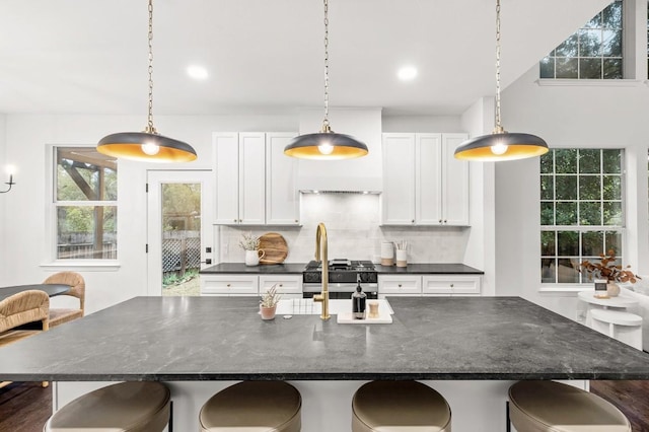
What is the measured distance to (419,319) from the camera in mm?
1692

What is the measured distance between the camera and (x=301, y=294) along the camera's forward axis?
3326 millimetres

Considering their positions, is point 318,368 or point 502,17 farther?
point 502,17

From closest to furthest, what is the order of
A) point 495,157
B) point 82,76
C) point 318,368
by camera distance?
point 318,368, point 495,157, point 82,76

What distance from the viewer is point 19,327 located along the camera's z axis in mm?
2912

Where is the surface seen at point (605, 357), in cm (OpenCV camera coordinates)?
(110, 55, 122)

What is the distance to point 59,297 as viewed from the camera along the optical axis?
155 inches

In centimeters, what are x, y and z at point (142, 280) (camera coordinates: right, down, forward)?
(-233, 82, 400)

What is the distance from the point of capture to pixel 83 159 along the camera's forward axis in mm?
4145

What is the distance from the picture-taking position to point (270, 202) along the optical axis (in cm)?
367

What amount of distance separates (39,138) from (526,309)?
5545 millimetres

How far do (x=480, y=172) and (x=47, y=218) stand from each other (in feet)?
17.5

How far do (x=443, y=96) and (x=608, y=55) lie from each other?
8.40 ft

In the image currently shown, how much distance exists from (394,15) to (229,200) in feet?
8.25

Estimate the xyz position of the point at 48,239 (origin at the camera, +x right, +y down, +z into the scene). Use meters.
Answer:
(-3.56, 0.31, 4.02)

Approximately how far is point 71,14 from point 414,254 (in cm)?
381

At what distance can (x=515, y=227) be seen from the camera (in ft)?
12.6

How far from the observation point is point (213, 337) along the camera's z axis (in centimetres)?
145

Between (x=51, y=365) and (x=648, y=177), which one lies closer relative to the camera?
(x=51, y=365)

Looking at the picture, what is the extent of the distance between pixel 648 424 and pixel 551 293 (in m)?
1.72

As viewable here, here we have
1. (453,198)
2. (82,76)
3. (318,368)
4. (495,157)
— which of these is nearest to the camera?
(318,368)

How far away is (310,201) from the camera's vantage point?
3.96 metres

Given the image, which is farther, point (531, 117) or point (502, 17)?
point (531, 117)
